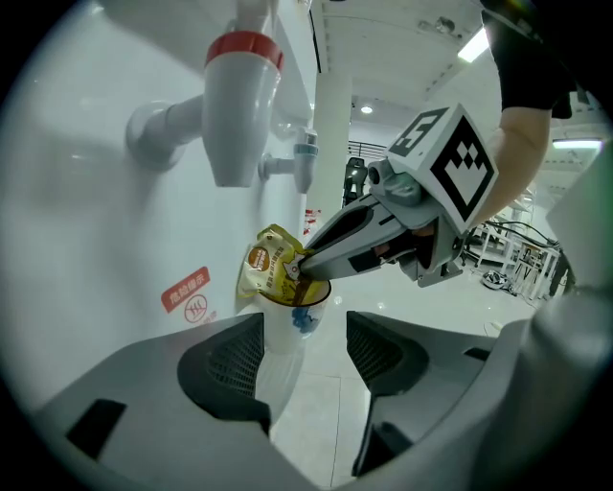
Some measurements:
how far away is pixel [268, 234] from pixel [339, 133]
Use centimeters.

Somewhere around 138.8 centimeters.

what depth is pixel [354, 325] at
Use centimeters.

I'd estimate 8.2 centimeters.

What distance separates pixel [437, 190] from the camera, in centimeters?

I'd estimate 7.2 centimeters.

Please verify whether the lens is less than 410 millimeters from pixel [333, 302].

no

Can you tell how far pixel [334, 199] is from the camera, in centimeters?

126.4 centimeters from the camera.

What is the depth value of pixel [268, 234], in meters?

0.142 meters.

